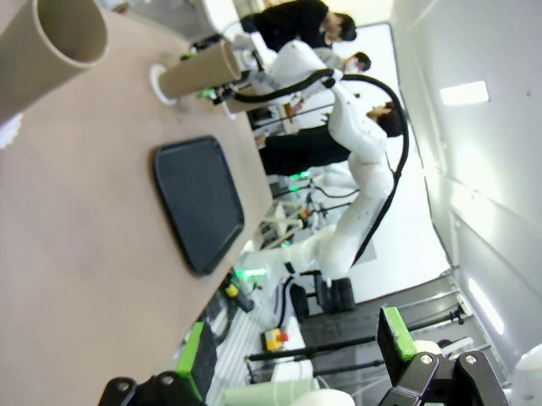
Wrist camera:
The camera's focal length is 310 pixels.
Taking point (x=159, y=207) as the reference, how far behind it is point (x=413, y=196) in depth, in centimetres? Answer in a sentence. The additional distance from the camera to point (x=413, y=196), beyond point (x=159, y=207), is 364.2 centimetres.
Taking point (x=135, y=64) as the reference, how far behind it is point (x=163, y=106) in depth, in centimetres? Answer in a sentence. The additional distance from the camera to point (x=163, y=106), beyond point (x=135, y=64), is 8.1 centimetres.
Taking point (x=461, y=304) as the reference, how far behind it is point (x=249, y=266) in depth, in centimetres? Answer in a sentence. The additional distance from the camera to point (x=249, y=266), beyond point (x=461, y=304), is 41.2 centimetres.
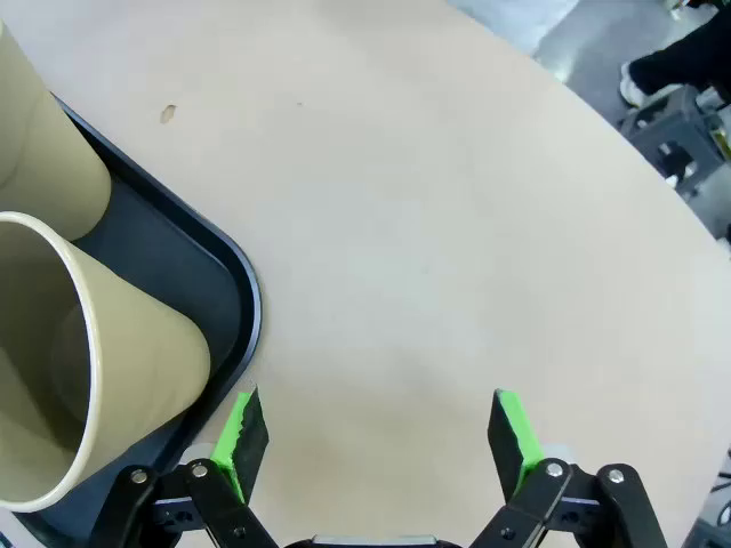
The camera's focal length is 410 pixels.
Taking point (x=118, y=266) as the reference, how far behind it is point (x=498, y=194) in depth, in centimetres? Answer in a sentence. The additional distance from the camera to point (x=498, y=194), beyond point (x=118, y=266), is 4.4 centimetres.
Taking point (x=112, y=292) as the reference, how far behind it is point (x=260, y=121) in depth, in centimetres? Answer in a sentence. The additional distance from the camera to point (x=260, y=121), beyond point (x=112, y=292), is 16.0 centimetres.
